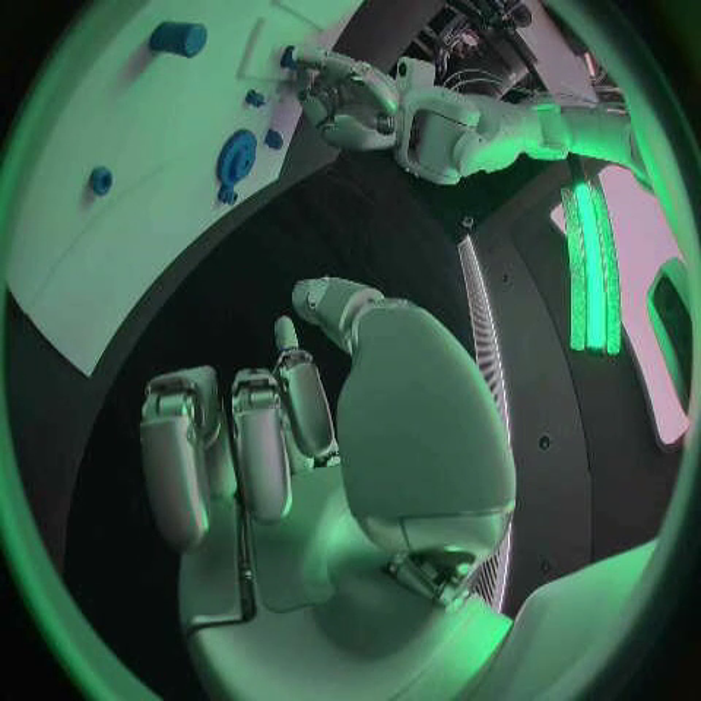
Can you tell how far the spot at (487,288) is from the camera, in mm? Roughly 1710 millimeters.
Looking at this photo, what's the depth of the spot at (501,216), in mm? I'd estimate 1807 millimeters.
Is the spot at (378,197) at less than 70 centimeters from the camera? no
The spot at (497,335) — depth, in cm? I'd say 142.0 centimeters.
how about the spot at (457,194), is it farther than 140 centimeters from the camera yes
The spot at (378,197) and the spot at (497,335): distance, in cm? Close to 138.7 centimeters.
